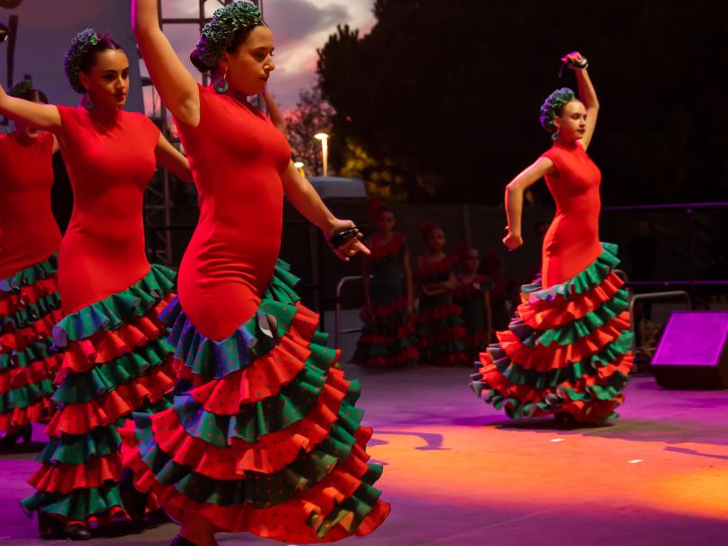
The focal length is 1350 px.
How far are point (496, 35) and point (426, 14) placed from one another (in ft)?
5.98

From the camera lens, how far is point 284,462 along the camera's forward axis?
3898 mm

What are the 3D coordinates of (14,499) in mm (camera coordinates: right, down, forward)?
(-1504, 978, 5803)

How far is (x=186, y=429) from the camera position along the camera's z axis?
4.00 m

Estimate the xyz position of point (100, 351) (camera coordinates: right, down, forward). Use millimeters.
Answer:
(-965, 290, 4931)

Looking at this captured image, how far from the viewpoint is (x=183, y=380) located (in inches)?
163

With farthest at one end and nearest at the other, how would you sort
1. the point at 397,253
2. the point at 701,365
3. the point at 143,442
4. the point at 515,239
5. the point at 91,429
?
the point at 397,253
the point at 701,365
the point at 515,239
the point at 91,429
the point at 143,442

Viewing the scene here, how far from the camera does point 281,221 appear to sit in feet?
13.5

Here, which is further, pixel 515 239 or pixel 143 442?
pixel 515 239

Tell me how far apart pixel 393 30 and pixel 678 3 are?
7.04 meters

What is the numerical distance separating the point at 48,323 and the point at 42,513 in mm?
2236

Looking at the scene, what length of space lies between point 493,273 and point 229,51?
848 centimetres

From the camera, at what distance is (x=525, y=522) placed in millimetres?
4925

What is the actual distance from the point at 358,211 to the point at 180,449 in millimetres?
17763

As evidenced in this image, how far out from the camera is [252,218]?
410 cm

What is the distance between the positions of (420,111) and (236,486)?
24344 millimetres

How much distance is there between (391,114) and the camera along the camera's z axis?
28431 mm

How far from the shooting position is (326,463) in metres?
3.96

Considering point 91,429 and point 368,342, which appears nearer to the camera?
point 91,429

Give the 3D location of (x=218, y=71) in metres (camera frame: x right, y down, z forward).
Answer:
(-0.46, -0.63, 4.19)

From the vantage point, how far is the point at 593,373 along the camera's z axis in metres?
7.56

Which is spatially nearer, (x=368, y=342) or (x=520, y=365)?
(x=520, y=365)

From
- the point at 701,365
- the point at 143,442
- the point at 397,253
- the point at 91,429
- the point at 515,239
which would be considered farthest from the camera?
the point at 397,253
